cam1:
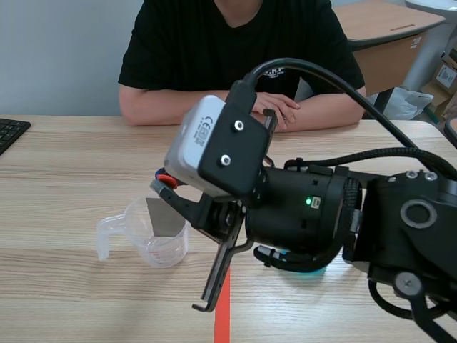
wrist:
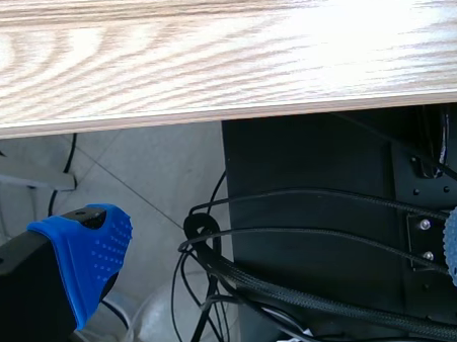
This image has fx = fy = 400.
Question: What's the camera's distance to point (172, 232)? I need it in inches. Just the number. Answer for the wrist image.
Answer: 33.6

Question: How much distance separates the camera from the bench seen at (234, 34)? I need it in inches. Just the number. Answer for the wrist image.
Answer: 6.1

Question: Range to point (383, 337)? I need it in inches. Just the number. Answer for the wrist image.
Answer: 13.3

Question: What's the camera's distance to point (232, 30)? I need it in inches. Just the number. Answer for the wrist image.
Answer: 6.1

